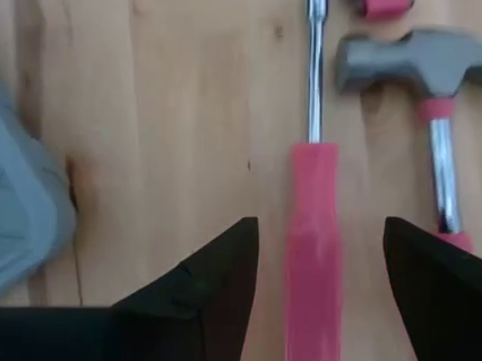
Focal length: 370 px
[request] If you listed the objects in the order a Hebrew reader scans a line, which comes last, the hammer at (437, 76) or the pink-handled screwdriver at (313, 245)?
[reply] The pink-handled screwdriver
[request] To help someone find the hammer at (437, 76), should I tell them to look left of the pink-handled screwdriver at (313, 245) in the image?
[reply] No
